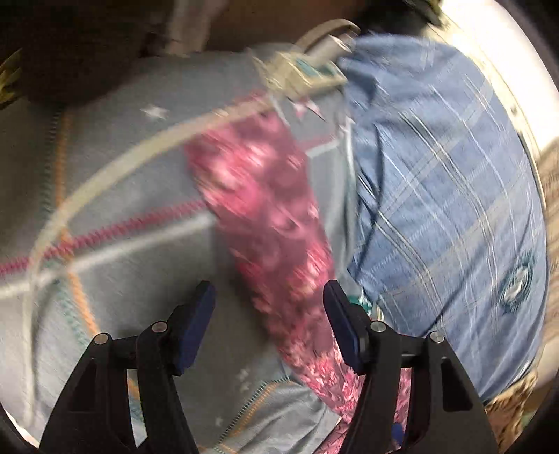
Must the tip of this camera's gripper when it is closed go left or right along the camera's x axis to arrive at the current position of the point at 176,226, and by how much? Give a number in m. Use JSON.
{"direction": "left", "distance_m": 0.055}

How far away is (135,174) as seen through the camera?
4.07 inches

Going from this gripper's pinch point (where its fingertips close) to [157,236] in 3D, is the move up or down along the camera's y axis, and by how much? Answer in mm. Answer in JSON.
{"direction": "up", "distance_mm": 31}

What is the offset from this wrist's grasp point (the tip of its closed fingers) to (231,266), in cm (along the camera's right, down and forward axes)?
(-2.7, -1.0, 1.0)

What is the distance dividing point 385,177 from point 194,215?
27.8 centimetres

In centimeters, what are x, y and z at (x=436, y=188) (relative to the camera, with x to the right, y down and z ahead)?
(25.2, -6.3, 25.6)

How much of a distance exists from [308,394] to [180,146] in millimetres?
269

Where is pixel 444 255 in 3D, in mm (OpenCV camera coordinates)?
(285, 42, 271)

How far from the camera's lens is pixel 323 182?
0.24 metres

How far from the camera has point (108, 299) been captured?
85 millimetres

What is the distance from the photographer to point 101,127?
0.301ft

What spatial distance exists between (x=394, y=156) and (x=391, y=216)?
93 mm

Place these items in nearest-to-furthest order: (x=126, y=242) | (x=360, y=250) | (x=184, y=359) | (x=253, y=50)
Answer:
(x=184, y=359)
(x=126, y=242)
(x=253, y=50)
(x=360, y=250)

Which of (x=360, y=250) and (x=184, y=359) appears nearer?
(x=184, y=359)

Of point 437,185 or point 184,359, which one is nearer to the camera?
point 184,359

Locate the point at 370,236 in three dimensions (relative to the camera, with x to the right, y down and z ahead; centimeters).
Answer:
(15.2, 1.0, 30.9)

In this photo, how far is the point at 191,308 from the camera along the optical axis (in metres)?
0.09

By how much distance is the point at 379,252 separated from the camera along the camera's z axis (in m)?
0.31

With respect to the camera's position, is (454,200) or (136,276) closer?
(136,276)

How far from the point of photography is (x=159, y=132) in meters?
0.12

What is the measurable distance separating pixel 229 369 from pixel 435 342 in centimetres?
14.6

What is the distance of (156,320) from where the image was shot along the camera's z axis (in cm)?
10.2

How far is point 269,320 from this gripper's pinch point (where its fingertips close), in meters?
0.05

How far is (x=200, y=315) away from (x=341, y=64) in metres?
0.47

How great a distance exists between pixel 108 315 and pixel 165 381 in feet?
0.22

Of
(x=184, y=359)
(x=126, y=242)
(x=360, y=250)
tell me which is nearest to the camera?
(x=184, y=359)

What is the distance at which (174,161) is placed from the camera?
4.78 inches
